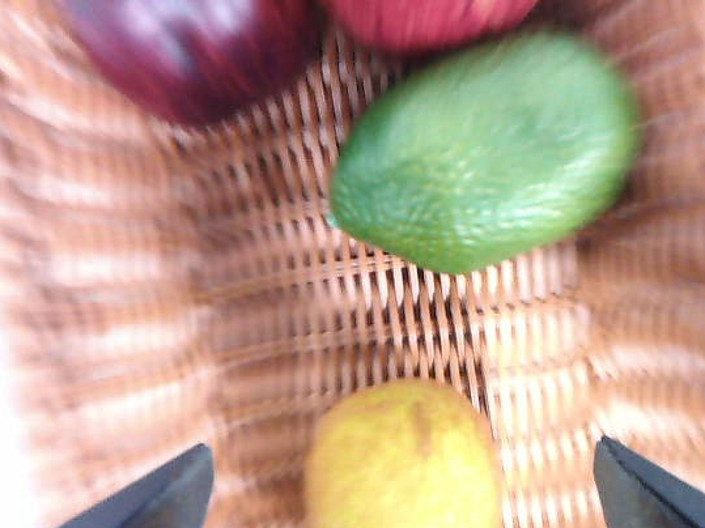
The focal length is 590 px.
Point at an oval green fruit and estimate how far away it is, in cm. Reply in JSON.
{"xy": [487, 153], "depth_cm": 14.5}
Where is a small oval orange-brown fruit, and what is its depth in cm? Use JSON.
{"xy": [403, 497], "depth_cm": 15.6}
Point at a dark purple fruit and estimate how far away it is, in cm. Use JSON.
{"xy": [189, 54], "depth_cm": 14.9}
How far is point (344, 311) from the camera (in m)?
0.203
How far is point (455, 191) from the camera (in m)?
0.148
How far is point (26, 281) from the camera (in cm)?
15.8
